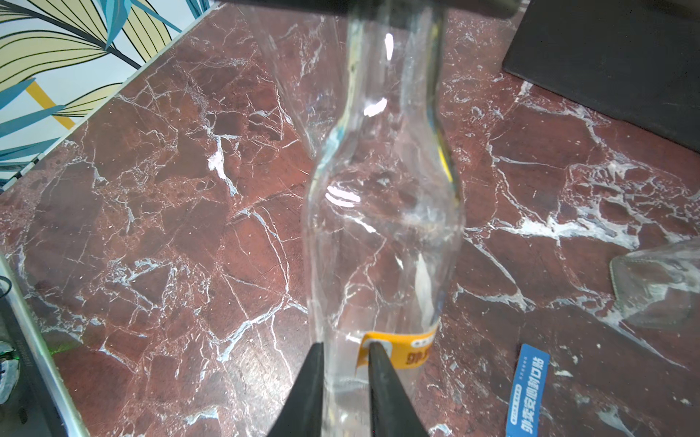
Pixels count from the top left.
**Work out how the tool tip must move in its own frame to touch the label at (533, 361). [millimetres]**
151 millimeters right, 97 millimeters down, 66 millimeters forward

